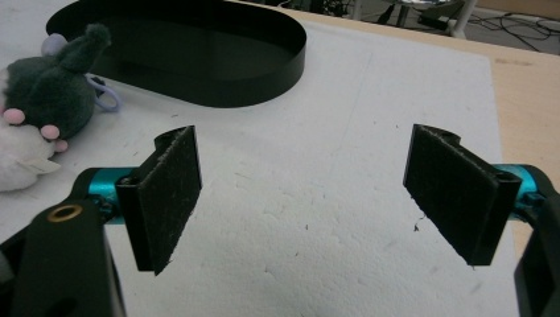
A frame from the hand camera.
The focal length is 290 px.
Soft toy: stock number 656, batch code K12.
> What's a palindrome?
It's a word or phrase that reads the same forwards and backwards, like "level".
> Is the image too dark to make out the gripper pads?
No, the lighting is good enough to see both pads clearly.
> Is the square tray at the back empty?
It's empty, but oval, not square.
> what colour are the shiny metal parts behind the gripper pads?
Teal blue
> the depth at the plush at pixel 40,119 (meters)?
Looks like 0.195 meters.
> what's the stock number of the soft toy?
The soft toy's stock number is 656.
